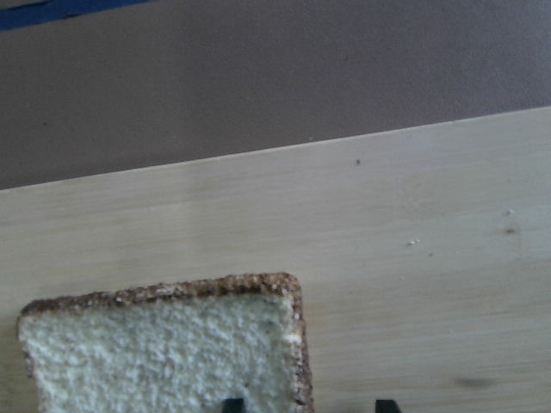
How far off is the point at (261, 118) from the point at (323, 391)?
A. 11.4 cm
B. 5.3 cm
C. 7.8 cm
A.

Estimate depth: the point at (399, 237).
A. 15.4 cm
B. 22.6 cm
A.

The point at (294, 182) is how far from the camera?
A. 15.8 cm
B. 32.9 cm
A.

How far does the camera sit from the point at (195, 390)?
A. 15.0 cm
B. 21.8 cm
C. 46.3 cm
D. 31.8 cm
A.

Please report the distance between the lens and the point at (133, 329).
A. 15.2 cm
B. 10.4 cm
A.

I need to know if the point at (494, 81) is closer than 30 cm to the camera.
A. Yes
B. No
A.

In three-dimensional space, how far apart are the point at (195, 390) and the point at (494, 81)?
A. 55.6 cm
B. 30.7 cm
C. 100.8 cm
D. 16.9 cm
D.

